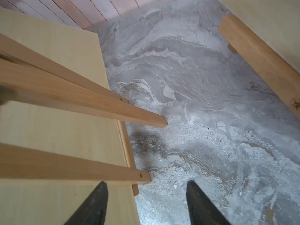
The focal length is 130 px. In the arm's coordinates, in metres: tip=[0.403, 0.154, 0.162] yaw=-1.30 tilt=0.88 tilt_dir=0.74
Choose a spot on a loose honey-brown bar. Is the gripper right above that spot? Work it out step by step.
Loose honey-brown bar: at (271, 80)
Going straight down, the gripper lands at: (190, 171)
Offset right in the image ≈ 0.111 m
Offset up in the image ≈ 0.100 m
Image right, in the arm's axes = (cos(yaw), sin(yaw)) = (cos(-1.30), sin(-1.30)) = (0.267, -0.964)
Image up, in the arm's axes = (-sin(yaw), cos(yaw)) = (0.964, 0.267)
Move = offset right × image right + offset up × image up = 0.111 × (0.267, -0.964) + 0.100 × (0.964, 0.267) = (0.126, -0.080) m
Goal = tip + move = (0.403, 0.154) + (0.126, -0.080) = (0.529, 0.074) m
Length of the move = √(0.126² + (-0.080)²) = 0.149 m
Lined up (within 0.02 m)? 0.149 ≥ 0.02, so no
